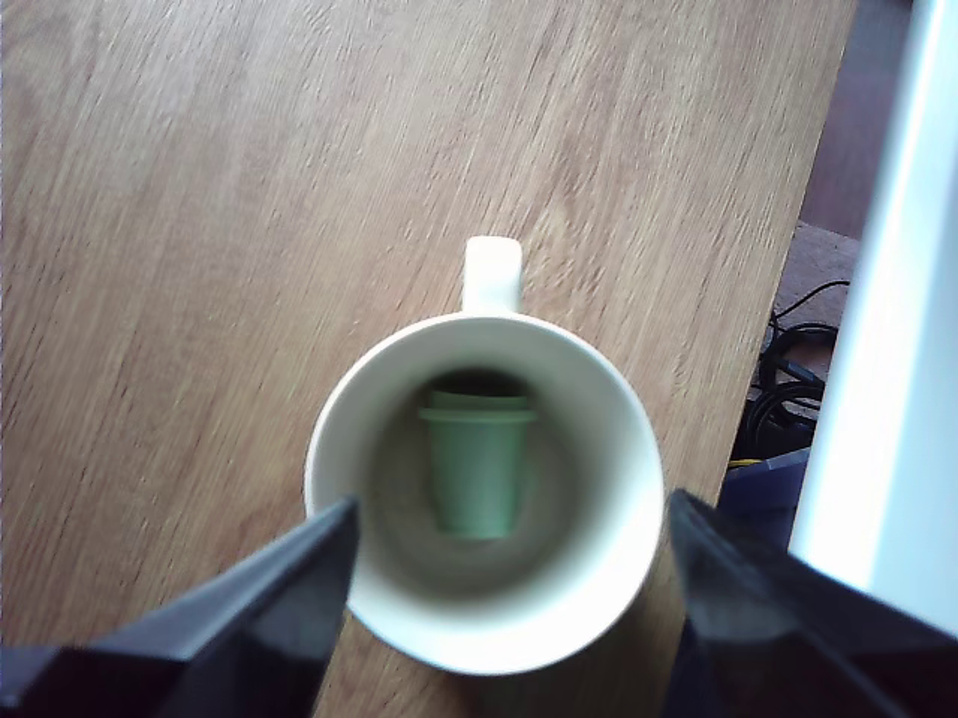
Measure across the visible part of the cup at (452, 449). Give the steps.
Physical span: about 8.2 cm
Opposite edges: (373, 348), (599, 637)
Span in the image = sqrt((599 - 373)^2 + (637 - 348)^2) = 367 px
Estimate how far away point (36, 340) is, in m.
0.233
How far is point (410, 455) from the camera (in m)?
0.224
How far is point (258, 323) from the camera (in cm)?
24.0
